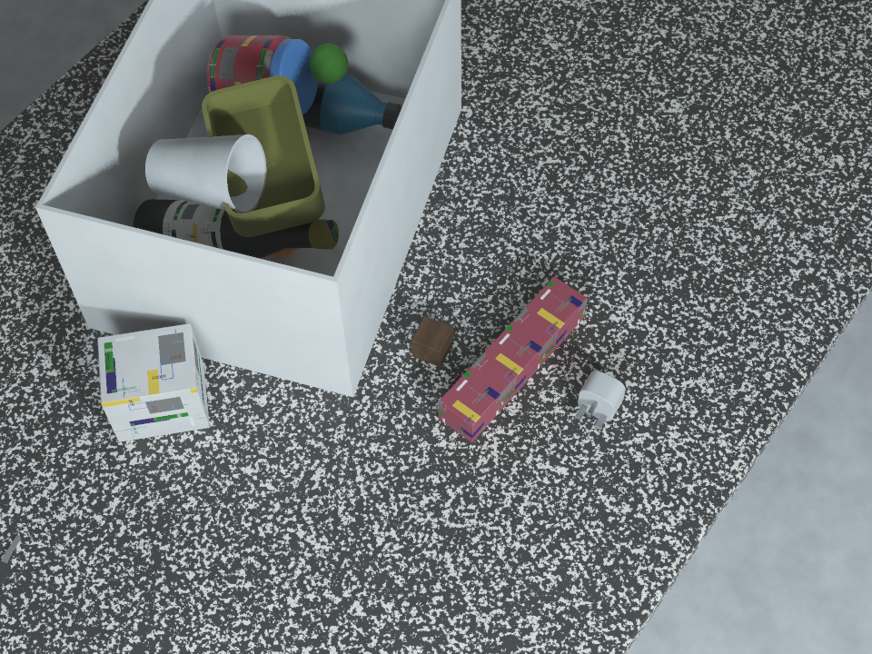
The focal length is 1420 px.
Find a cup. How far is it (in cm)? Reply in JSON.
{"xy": [207, 169], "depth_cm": 137.8}
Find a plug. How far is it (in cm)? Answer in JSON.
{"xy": [600, 397], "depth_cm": 141.8}
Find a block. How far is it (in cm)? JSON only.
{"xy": [432, 341], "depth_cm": 146.7}
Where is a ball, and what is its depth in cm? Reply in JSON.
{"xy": [328, 63], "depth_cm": 152.4}
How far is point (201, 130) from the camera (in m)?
1.656
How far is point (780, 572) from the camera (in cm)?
202.6
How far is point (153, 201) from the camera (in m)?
1.522
